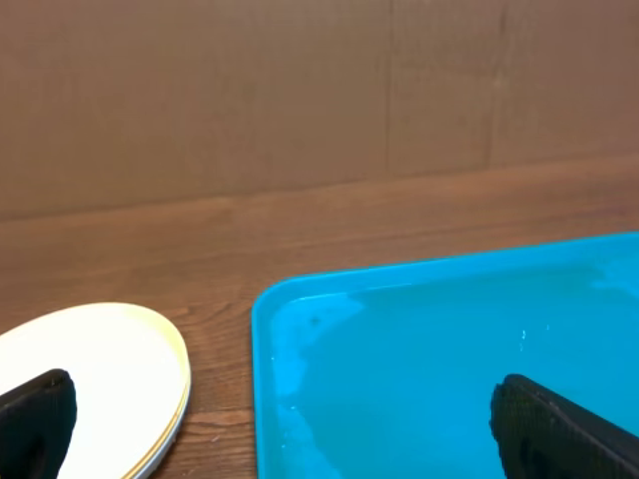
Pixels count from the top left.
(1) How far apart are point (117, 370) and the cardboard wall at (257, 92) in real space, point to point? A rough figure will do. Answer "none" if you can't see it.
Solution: Estimated: 39 centimetres.
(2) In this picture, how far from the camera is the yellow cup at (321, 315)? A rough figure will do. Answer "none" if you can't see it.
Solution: none
